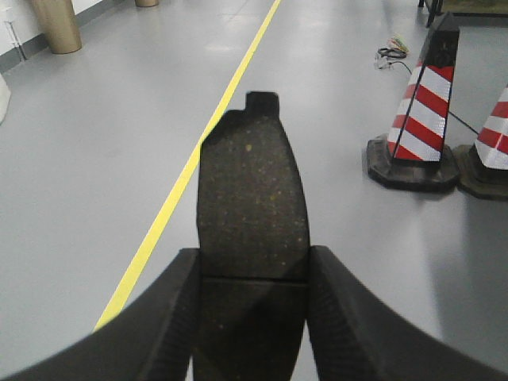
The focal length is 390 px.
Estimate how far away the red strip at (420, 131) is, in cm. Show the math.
Real span ≈ 17.3 cm
Opposite edges: (407, 122), (442, 146)
Span in pixels = sqrt((442 - 407)^2 + (146 - 122)^2) = 42 px
Depth = focal length * real span / span in pixels = 390 * 17.3 / 42 = 160.6 cm
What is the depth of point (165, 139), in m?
2.021
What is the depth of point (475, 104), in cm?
220.0
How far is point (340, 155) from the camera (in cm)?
186.6
